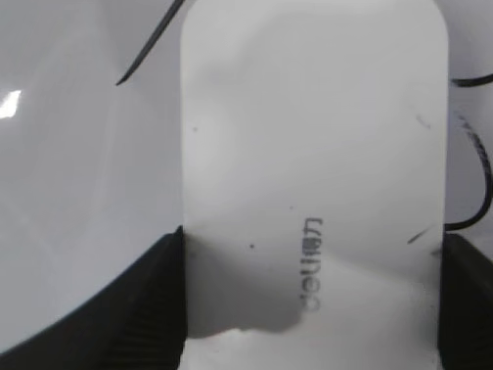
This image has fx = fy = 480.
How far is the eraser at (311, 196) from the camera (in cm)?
11.2
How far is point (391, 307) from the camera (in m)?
0.111
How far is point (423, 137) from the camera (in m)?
0.110
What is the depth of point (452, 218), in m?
0.149
